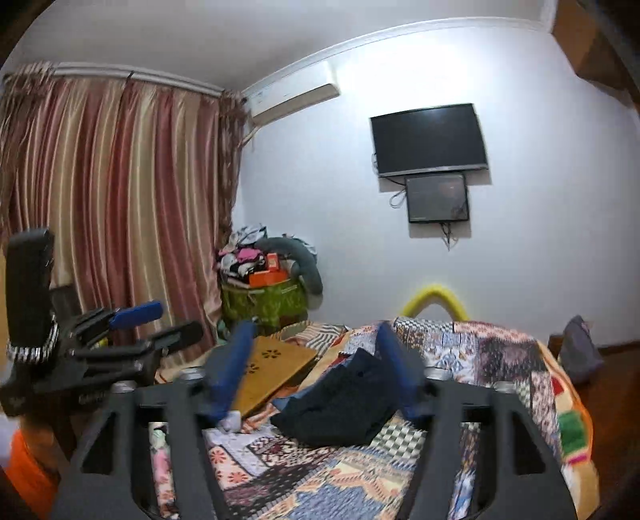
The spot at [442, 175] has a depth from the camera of 1.27 meters.
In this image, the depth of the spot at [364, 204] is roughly 1.66 meters.
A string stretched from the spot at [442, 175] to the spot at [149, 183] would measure 1.95 meters.
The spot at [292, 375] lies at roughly 0.80 meters from the camera.
